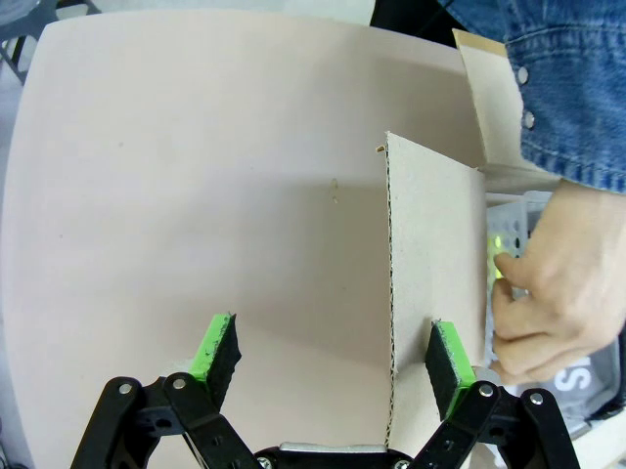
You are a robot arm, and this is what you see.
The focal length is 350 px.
Range to pixel (434, 139)? Give it in metres. Answer in JSON.
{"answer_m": 0.327}
How far back from the lens is pixel (350, 420)? Give it in metres. Answer in JSON.
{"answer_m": 0.306}
Quick one: depth of pixel (128, 305)? Give it in metres. Answer in JSON.
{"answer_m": 0.272}
What's the camera depth reading for pixel (565, 201)? Give it in metres. Answer in JSON.
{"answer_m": 0.156}
From where this photo was taken, how far away is pixel (93, 223)? Give it in metres. Answer in JSON.
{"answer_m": 0.268}
What's the distance between pixel (565, 201) and pixel (350, 420)? Give it in metres. Answer in JSON.
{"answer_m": 0.264}
Camera distance of pixel (327, 408)? Give it in metres. Answer in JSON.
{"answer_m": 0.302}
